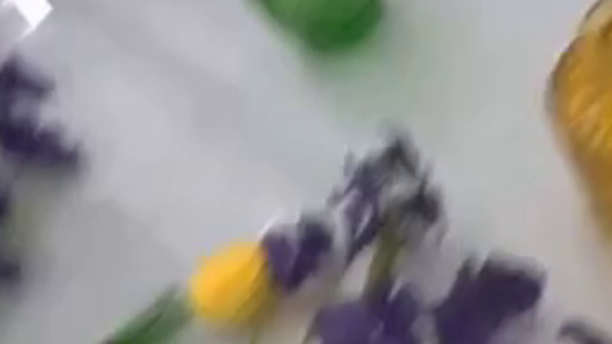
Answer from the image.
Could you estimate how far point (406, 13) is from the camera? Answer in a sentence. Looking through the camera, point (406, 13) is about 44.7 centimeters away.
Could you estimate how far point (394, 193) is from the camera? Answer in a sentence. Looking through the camera, point (394, 193) is about 36.1 centimeters away.
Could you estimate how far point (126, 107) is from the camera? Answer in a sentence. Looking through the camera, point (126, 107) is about 49.9 centimeters away.
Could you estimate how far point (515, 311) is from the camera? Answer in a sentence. Looking through the camera, point (515, 311) is about 29.7 centimeters away.
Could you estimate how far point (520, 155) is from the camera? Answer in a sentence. Looking through the camera, point (520, 155) is about 36.3 centimeters away.
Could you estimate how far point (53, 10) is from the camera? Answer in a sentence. Looking through the camera, point (53, 10) is about 59.0 centimeters away.
